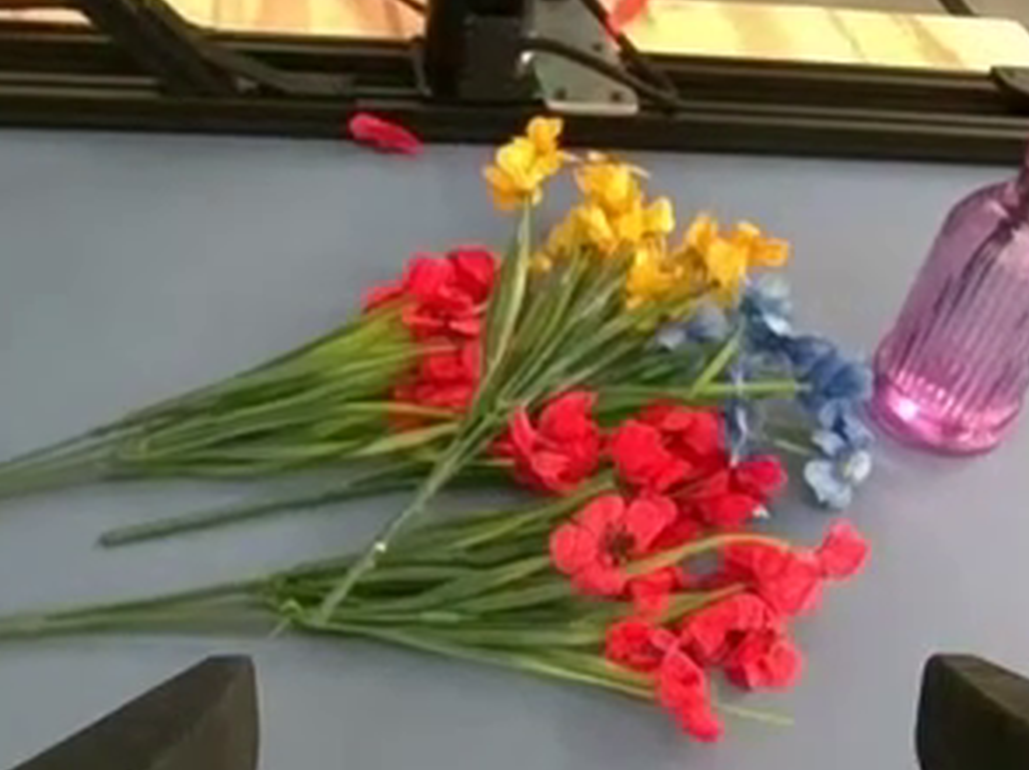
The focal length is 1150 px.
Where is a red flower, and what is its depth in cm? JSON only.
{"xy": [610, 530], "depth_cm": 37.8}
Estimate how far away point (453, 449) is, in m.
0.40
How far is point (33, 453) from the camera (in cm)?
42.0
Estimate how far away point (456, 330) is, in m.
0.45
